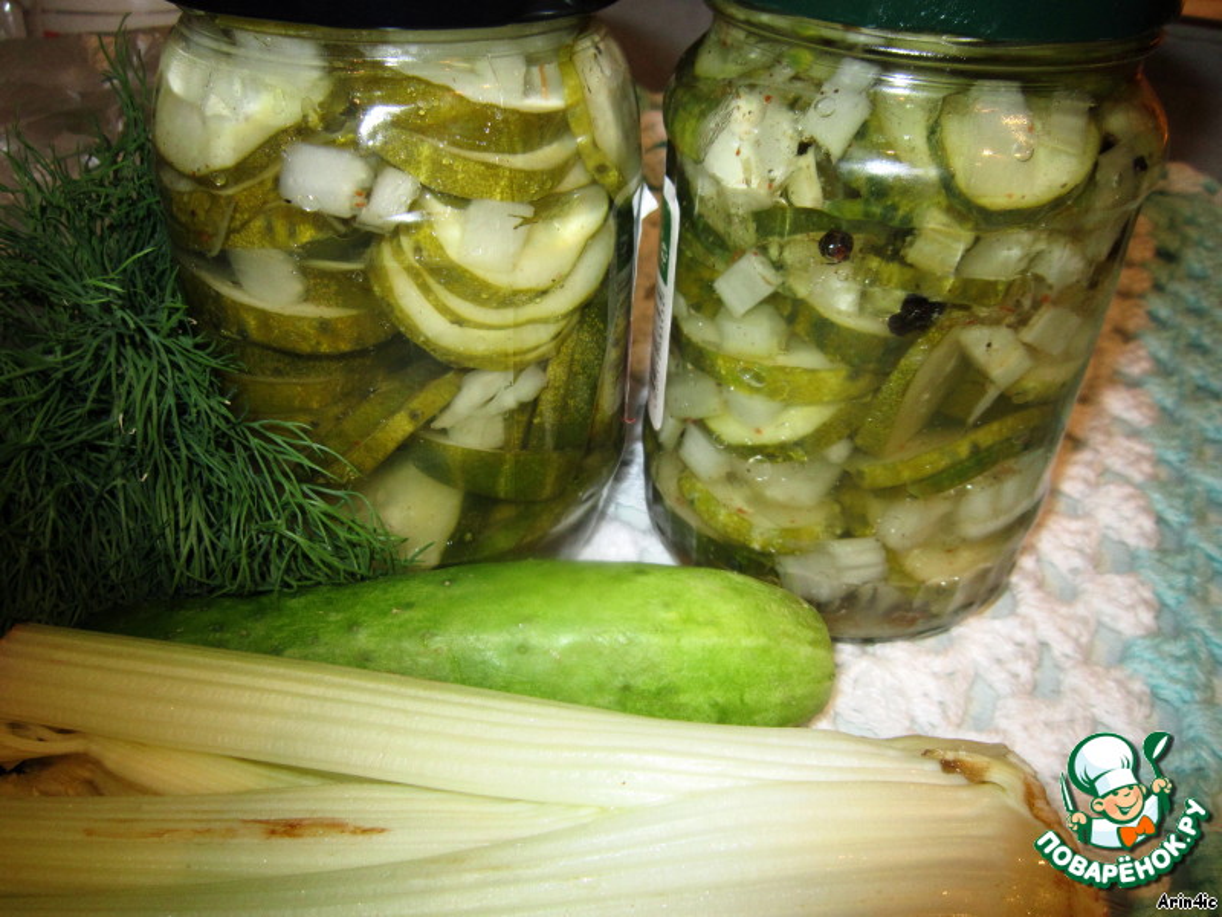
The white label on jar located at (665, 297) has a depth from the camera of 13.2 inches.
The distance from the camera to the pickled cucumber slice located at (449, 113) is 11.1 inches.
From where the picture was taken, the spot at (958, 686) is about 13.1 inches away.
